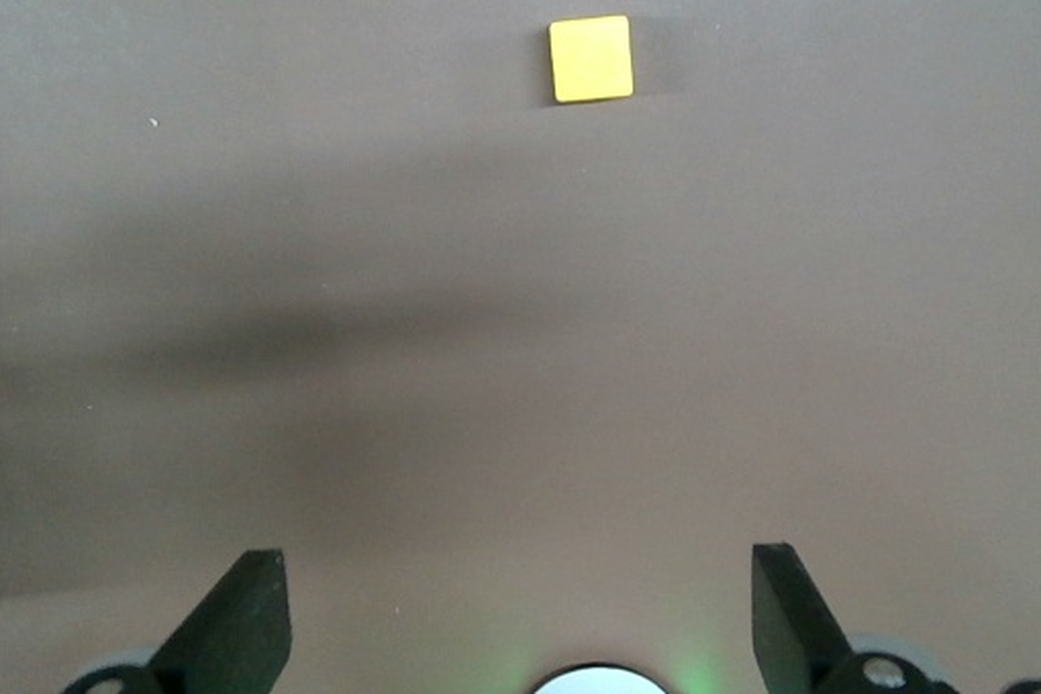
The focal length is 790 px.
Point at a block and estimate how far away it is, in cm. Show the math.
Location: (588, 47)
Endpoints: (588, 20), (595, 99)
Size in pixels = sqrt((595 - 588)^2 + (99 - 20)^2) = 79 px
Real size: about 4.9 cm
Depth = focal length * real size / size in pixels = 790 * 4.9 / 79 = 49.0 cm
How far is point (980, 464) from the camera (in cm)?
63.7
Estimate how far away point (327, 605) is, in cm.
67.2
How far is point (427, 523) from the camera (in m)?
0.65
